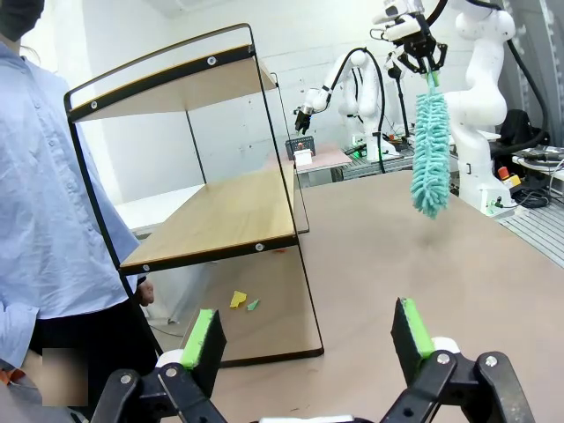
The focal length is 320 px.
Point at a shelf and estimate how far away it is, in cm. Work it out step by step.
Position in the image: (220, 217)
Opposite edges: (149, 235), (287, 201)
Size in pixels = √((287 - 149)² + (235 - 201)²) = 142 px
Actual size ≈ 19.0 cm
Distance = focal length · actual size / size in pixels = 320 · 19.0 / 142 = 42.8 cm
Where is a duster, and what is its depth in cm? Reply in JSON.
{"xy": [431, 151], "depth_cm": 53.2}
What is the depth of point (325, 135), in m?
3.38
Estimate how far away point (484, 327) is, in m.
0.32
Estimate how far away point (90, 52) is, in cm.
157.3
